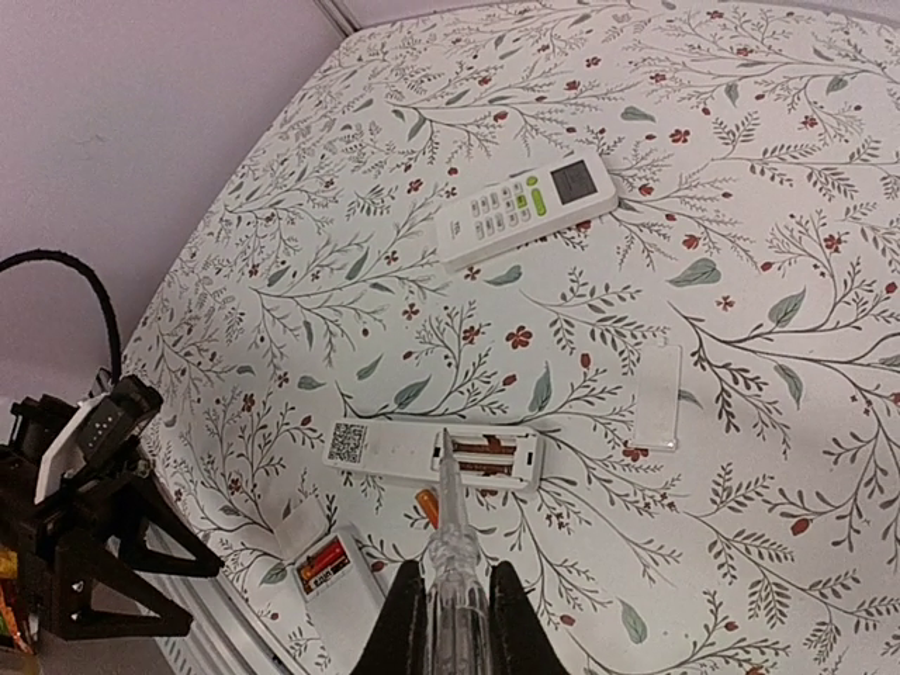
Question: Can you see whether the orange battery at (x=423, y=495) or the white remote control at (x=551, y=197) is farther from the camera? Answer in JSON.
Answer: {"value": "white remote control"}

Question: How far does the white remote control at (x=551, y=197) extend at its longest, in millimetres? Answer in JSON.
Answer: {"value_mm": 134}

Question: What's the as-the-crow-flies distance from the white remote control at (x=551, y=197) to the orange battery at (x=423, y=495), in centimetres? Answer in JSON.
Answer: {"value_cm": 21.9}

